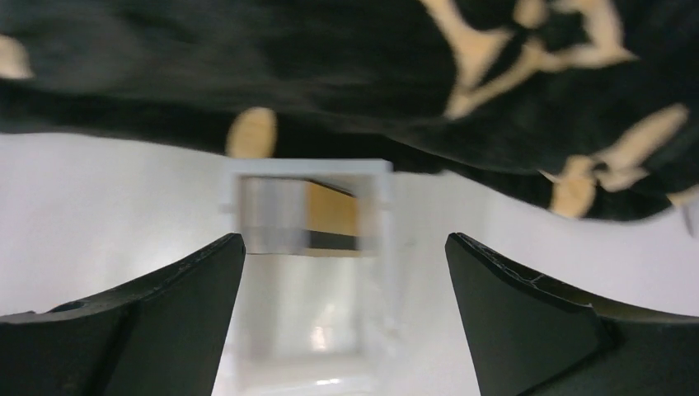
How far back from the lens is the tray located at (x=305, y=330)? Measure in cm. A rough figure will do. ~31 cm
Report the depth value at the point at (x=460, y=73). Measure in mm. ~232 mm
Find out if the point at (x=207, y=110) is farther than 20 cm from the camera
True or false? True
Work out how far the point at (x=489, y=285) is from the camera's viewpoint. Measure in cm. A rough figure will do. ~11 cm
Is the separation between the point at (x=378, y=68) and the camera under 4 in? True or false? False
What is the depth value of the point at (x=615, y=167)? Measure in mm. ~308 mm
